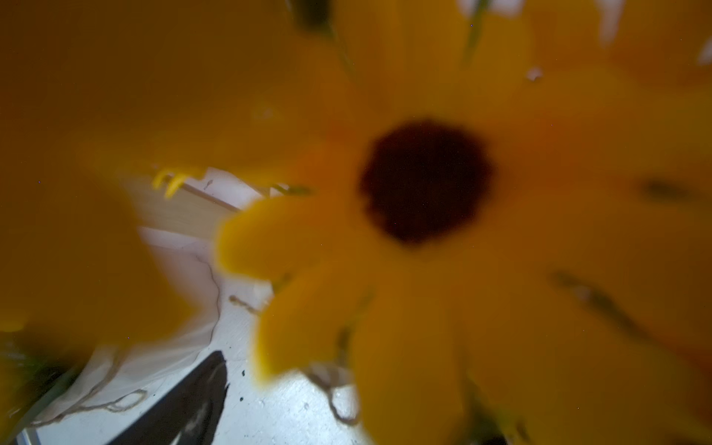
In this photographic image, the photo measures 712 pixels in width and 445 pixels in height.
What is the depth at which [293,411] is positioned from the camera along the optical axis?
0.173 m

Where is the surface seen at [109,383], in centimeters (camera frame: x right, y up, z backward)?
(-12.4, -8.0, -13.1)

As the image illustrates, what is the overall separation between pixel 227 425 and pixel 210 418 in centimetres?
12.8

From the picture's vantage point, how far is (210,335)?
0.195m

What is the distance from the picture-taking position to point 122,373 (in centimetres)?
13.6

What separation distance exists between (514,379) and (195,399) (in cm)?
10.9

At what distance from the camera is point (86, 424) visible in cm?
19.7

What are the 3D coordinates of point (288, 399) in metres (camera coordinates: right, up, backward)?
(-0.039, -0.116, -0.175)

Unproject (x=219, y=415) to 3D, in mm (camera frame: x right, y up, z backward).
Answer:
(-44, -64, -88)

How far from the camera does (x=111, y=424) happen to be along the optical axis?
0.194 metres

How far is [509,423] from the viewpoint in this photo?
67 millimetres

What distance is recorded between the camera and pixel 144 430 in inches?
2.39

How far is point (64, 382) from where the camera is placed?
0.113 metres

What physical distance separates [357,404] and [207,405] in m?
0.068

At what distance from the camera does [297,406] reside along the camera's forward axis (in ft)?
0.568
